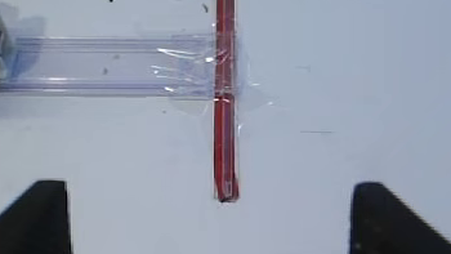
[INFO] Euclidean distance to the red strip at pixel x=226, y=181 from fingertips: 7.5 inches
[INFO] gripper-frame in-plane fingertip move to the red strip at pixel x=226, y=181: 0.3 inches right; 3.8 inches down
